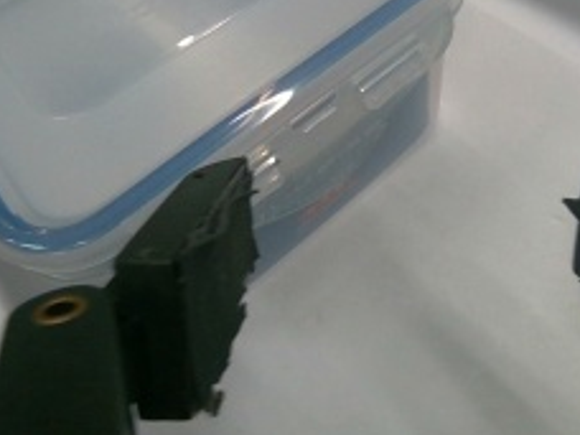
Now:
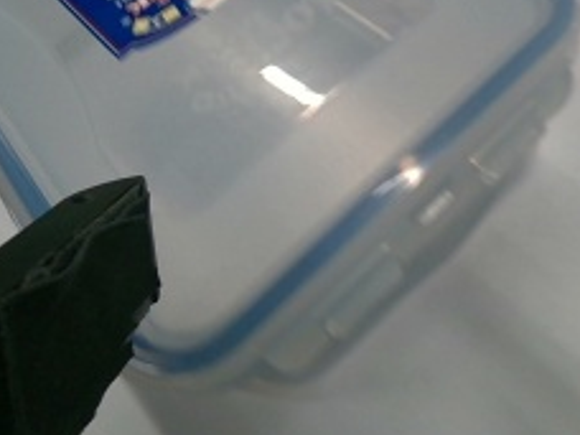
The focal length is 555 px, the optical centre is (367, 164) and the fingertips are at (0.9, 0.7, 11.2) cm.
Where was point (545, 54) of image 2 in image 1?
out of view
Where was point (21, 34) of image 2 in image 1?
out of view
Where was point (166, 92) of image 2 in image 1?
[69, 12]
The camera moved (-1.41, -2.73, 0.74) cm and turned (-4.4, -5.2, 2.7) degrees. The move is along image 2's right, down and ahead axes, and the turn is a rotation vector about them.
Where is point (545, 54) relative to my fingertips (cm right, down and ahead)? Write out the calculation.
In image 1: out of view, so can't triangulate
Depth ≈ 11.6 cm
Right of the camera = (x − centre x) × depth / focal length = (545 − 367) × 11.6 / 555 = 3.7 cm
Down from the camera = (y − centre y) × depth / focal length = (54 − 164) × 11.6 / 555 = -2.3 cm
From the fingertips = (right, down, depth) − fingertips = (3.7, -2.3, 11.6) − (0.9, 0.7, 11.2) = (2.8, -3.0, 0.4) cm
Is that point where the fingertips would close? no
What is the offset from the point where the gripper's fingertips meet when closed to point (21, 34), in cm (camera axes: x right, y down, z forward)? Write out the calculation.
In image 1: out of view, so can't triangulate
Depth ≈ 14.4 cm
Right of the camera = (x − centre x) × depth / focal length = (21 − 367) × 14.4 / 555 = -9.0 cm
Down from the camera = (y − centre y) × depth / focal length = (34 − 164) × 14.4 / 555 = -3.4 cm
From the fingertips = (right, down, depth) − fingertips = (-9.0, -3.4, 14.4) − (0.9, 0.7, 11.2) = (-9.9, -4.1, 3.2) cm
Is that point where the fingertips would close? no
